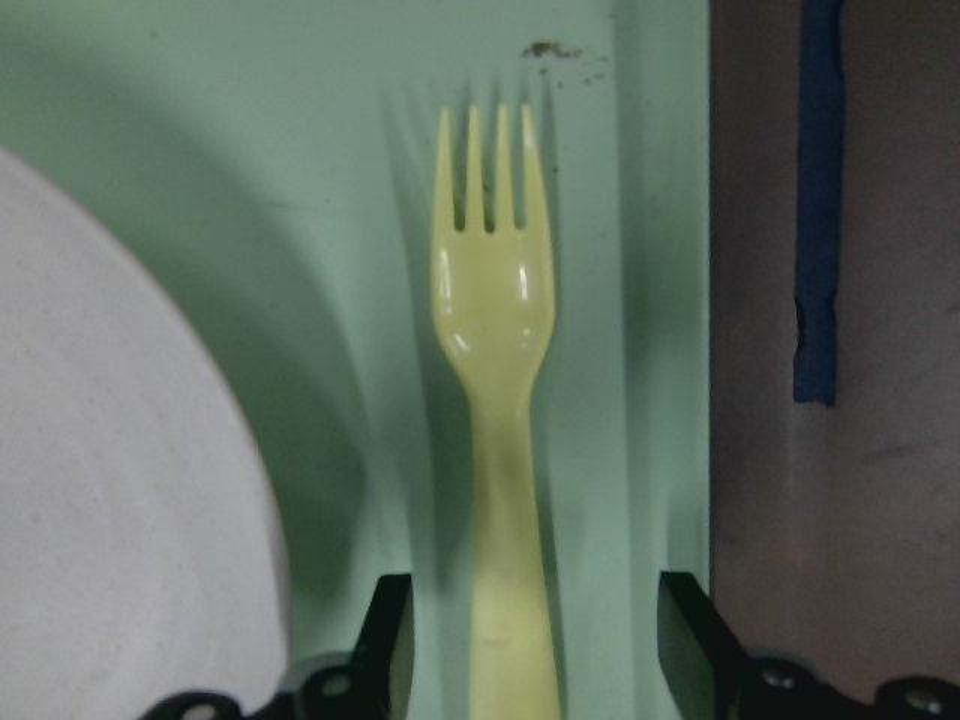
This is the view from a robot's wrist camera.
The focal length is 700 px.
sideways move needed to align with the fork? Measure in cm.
1.0 cm to the left or so.
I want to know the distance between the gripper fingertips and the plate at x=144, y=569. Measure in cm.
8.9 cm in a straight line.
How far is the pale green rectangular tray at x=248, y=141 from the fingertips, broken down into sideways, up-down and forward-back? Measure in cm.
5.9 cm to the left, 10.4 cm up and 0.9 cm back in the hand's frame.
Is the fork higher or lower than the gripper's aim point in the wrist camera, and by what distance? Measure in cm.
Estimate: 7.6 cm up.
